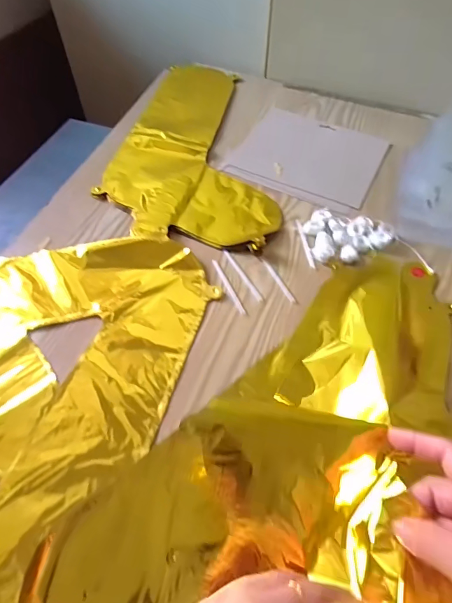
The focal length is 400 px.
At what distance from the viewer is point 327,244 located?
48.0cm

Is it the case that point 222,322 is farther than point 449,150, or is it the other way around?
point 449,150

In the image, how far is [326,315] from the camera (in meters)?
0.411

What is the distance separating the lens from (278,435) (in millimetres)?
317

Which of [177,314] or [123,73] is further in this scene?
[123,73]

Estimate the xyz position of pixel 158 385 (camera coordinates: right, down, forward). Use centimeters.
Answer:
(-6.5, 8.1, 38.5)

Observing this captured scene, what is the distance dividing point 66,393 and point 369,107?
0.647 metres

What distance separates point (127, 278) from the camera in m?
0.453

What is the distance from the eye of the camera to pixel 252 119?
0.655 metres

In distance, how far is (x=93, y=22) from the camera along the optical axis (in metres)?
0.899

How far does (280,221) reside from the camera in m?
0.514

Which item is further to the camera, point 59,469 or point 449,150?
point 449,150

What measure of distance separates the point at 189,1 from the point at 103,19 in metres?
0.200

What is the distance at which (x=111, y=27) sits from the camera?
3.004 ft

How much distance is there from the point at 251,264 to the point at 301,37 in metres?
0.467

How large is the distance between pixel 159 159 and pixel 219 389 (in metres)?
0.359

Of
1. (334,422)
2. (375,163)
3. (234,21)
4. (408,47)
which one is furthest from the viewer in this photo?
(234,21)

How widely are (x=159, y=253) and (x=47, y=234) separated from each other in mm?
149

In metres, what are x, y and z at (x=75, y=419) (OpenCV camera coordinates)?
(-0.138, 0.108, 0.367)

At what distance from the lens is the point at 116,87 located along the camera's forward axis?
3.271ft

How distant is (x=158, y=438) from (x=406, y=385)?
0.738 feet

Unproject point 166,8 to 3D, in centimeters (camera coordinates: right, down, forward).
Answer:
(-13.7, -67.2, 91.8)

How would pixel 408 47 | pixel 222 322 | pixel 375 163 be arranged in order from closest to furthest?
1. pixel 222 322
2. pixel 375 163
3. pixel 408 47
